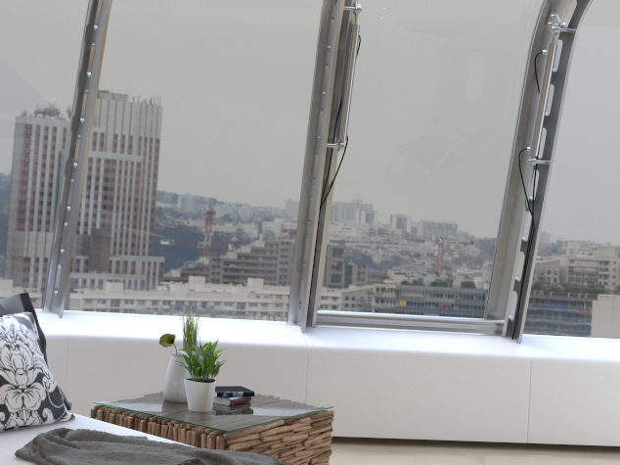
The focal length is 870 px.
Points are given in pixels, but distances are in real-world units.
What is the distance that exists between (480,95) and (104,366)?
3.10 meters

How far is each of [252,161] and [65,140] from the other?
1.25 metres

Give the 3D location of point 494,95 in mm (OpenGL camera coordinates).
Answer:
(1265, 943, -6003)

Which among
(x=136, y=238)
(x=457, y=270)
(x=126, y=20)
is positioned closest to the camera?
(x=126, y=20)

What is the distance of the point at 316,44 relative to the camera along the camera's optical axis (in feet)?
18.8

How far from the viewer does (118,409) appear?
4372 millimetres

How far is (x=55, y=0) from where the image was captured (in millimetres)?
5245

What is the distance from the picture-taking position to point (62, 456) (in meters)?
3.04

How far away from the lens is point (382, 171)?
6.03 meters

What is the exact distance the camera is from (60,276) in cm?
585

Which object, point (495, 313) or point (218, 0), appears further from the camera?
point (495, 313)

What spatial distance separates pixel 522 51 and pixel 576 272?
1.69 metres

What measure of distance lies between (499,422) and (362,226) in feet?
5.27

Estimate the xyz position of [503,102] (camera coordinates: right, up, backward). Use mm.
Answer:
(1330, 899, -6028)

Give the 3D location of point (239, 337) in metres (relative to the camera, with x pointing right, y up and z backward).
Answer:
(-0.47, -0.69, -5.72)

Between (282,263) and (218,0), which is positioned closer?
(218,0)

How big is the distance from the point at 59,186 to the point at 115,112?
623 mm

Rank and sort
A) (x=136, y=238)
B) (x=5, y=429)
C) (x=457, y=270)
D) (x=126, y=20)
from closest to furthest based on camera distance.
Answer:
1. (x=5, y=429)
2. (x=126, y=20)
3. (x=136, y=238)
4. (x=457, y=270)

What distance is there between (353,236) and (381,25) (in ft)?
4.79

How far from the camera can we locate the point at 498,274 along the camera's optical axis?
6.34 meters

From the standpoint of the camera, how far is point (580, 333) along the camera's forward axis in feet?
21.7

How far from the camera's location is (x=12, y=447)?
3234mm

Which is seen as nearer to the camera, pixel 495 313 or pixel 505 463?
pixel 505 463
